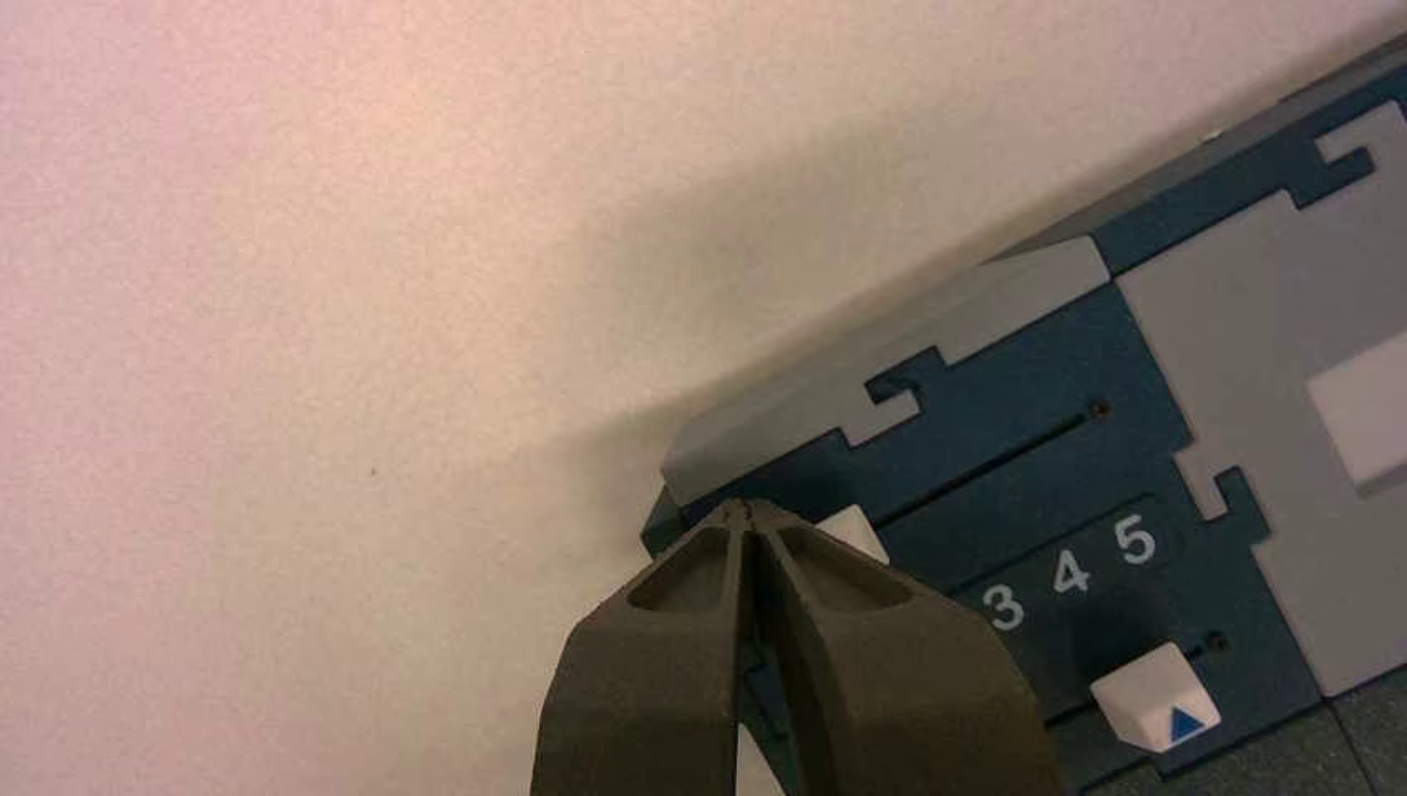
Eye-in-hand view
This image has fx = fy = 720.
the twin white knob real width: 1.9 cm.
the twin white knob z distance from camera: 13.5 cm.
